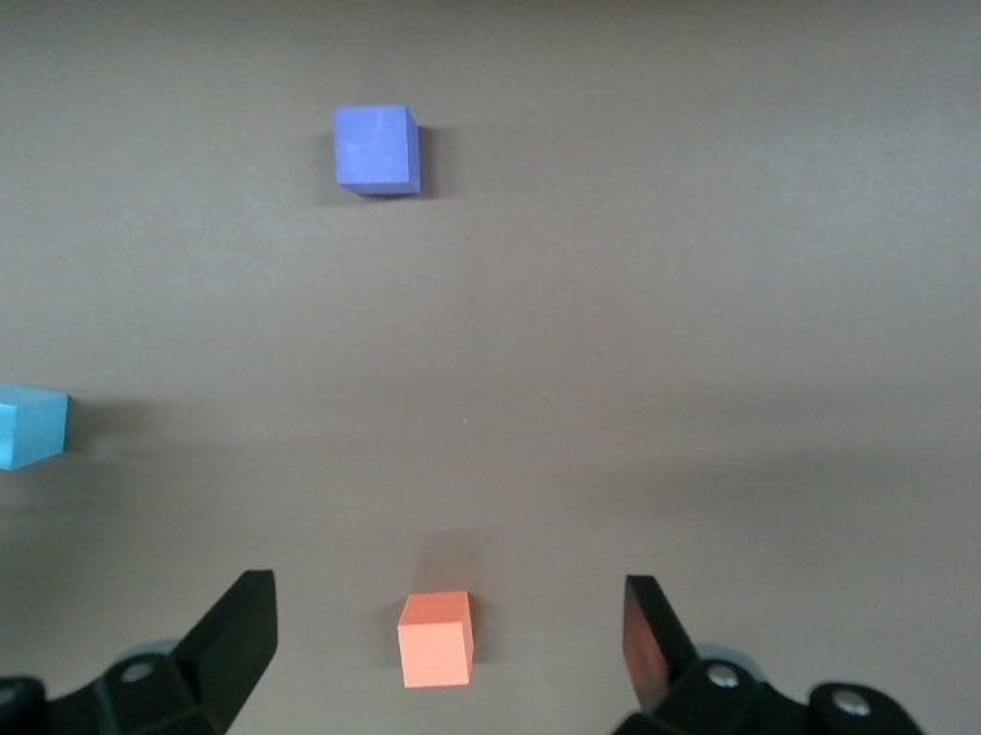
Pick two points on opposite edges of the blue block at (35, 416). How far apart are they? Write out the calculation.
True size: about 7.1 cm
Edge pixels: (35, 388), (35, 463)
Size in pixels = 463 - 388 = 75 px
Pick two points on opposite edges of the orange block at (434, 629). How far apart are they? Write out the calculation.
True size: about 8.3 cm
Edge pixels: (432, 593), (439, 686)
Size in pixels = sqrt((439 - 432)^2 + (686 - 593)^2) = 93 px
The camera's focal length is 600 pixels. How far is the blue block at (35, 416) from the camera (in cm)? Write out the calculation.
Distance = focal length * true size / size in pixels = 600 * 7.1 / 75 = 56.8 cm
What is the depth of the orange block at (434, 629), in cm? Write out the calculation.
Distance = focal length * true size / size in pixels = 600 * 8.3 / 93 = 53.5 cm
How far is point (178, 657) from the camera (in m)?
0.112
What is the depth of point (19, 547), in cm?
60.0
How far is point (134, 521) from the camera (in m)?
0.593
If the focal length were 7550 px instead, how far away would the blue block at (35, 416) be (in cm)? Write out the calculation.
Distance = focal length * true size / size in pixels = 7550 * 7.1 / 75 = 714.7 cm
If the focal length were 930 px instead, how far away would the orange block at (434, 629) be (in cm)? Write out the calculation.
Distance = focal length * true size / size in pixels = 930 * 8.3 / 93 = 83.0 cm
